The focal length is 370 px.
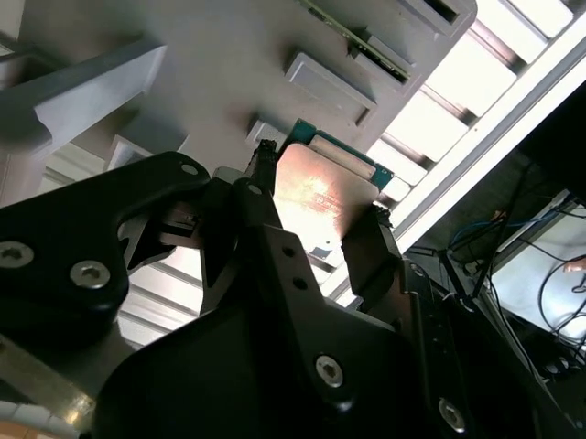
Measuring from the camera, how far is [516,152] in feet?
3.711

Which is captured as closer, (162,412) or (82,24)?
(162,412)

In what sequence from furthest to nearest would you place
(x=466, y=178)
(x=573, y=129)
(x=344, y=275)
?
(x=573, y=129)
(x=344, y=275)
(x=466, y=178)

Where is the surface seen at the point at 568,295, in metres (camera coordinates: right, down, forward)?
(0.992, 0.280, 1.287)

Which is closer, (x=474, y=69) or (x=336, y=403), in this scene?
(x=336, y=403)

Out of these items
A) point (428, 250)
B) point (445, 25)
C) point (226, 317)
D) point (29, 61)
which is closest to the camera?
point (226, 317)

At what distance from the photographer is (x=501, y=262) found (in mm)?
1205

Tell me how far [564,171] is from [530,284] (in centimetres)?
49.3

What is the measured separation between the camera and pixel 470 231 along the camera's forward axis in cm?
127.6

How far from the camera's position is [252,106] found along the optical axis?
23.2 cm

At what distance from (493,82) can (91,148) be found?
0.273 meters

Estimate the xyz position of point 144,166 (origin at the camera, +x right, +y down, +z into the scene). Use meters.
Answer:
(-0.040, -0.014, 0.097)

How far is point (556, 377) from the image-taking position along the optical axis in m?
1.621

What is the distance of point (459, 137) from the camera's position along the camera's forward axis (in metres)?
0.248

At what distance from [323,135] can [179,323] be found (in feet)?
0.954

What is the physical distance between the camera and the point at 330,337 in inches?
2.75

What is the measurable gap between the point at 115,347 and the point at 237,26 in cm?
19.5

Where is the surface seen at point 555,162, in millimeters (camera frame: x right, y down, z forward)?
(717, -151, 976)

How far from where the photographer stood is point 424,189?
0.271m

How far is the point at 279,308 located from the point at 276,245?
0.063 ft

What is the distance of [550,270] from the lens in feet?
3.988

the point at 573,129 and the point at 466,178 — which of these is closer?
the point at 466,178

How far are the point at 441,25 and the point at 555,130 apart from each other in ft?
3.543
